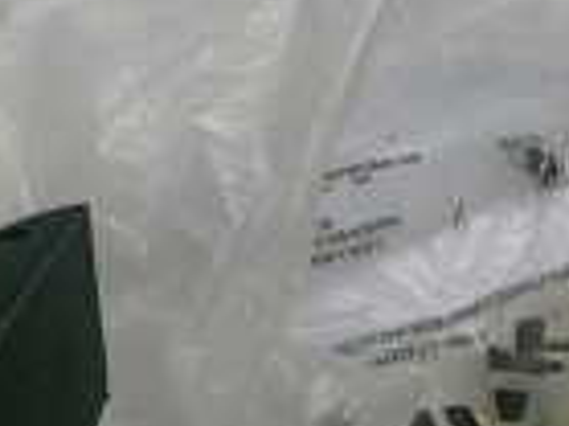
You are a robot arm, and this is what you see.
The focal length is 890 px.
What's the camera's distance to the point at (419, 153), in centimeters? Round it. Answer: 24 cm
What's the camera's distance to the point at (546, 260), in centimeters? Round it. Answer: 22 cm
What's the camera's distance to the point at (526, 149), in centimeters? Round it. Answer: 24 cm
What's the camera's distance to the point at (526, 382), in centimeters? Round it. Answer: 20 cm
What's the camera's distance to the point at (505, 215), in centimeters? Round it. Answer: 23 cm
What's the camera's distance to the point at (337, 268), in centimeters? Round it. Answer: 22 cm
